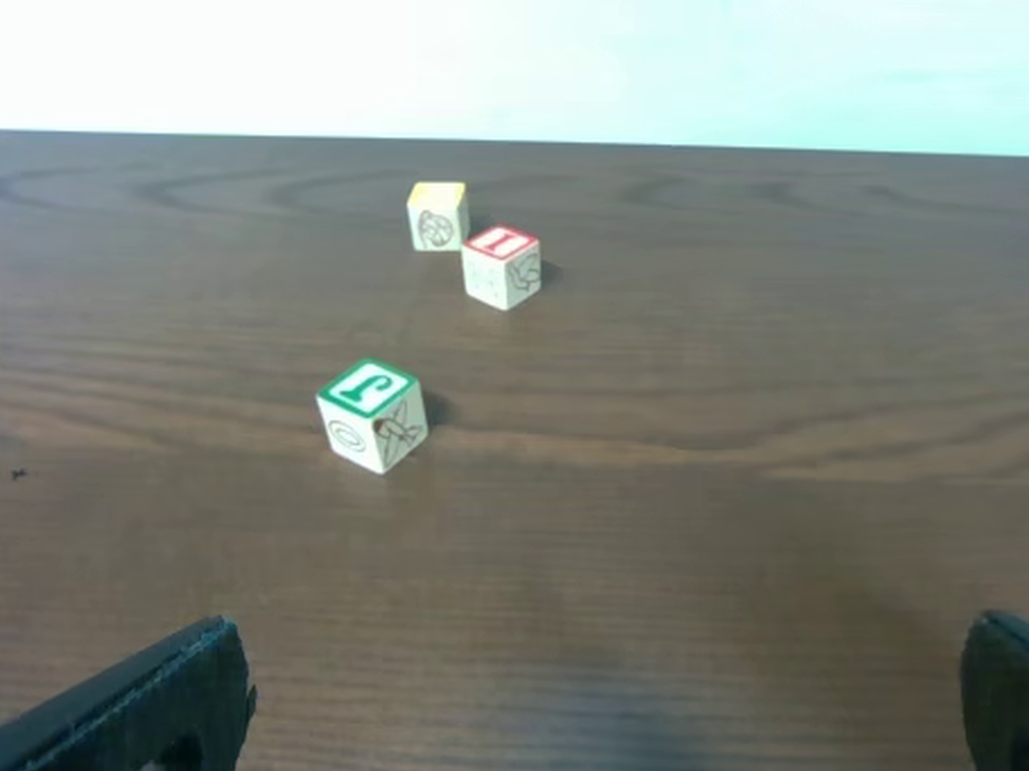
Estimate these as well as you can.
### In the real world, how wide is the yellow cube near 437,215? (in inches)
Probably around 1.3 inches.

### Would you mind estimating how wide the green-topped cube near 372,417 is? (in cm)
Somewhere near 4.4 centimeters.

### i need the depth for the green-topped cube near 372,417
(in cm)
27.8 centimeters.

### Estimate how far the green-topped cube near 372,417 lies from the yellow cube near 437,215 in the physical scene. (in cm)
17.9 centimeters or so.

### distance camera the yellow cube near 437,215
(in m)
0.417 meters, roughly.

